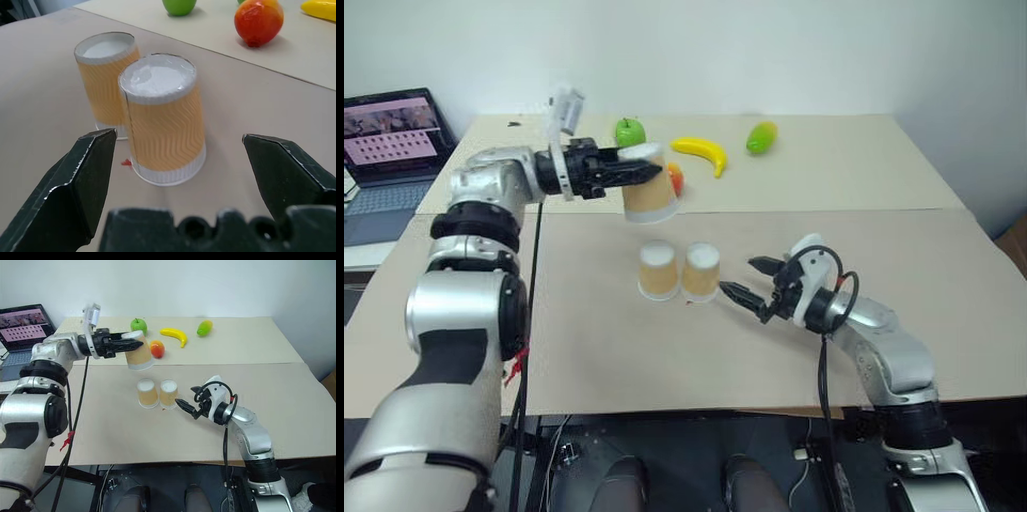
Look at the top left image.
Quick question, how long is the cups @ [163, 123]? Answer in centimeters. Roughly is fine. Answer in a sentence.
At full length, the cups @ [163, 123] measures close to 11 centimeters.
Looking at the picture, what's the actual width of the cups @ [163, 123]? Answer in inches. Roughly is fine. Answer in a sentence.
To grasp the cups @ [163, 123], the gripper must open about 2 inches.
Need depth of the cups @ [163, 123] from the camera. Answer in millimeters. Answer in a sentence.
Relative to the camera, the cups @ [163, 123] sits at a depth of 142 millimeters.
